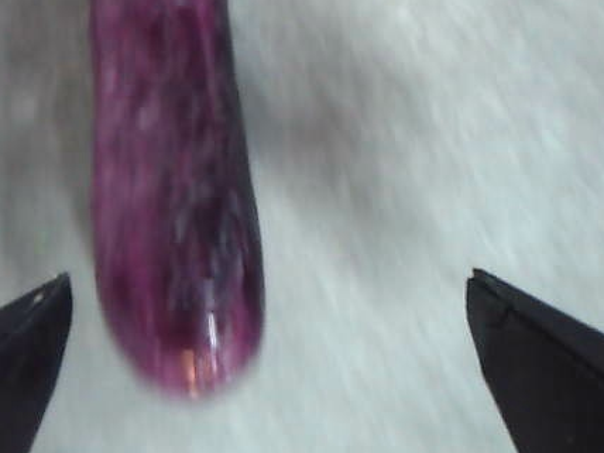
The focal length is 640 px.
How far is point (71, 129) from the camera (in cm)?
17.9
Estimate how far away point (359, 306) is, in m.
0.184
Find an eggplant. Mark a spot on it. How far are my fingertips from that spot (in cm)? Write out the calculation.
Where the fingertips would meet: pixel (269, 293), depth ≈ 13.3 cm
Eggplant: pixel (172, 206), depth ≈ 14.7 cm
Forward = object depth - fingertip depth = 14.7 - 13.3 = 1.4 cm
Right of the fingertips ≈ -2.2 cm
Down from the fingertips ≈ -1.7 cm
Straight-line distance = sqrt(forward^2 + right^2 + down^2) = sqrt(1.4^2 + (-2.2)^2 + (-1.7)^2) = 3.1 cm
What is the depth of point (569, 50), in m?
0.194
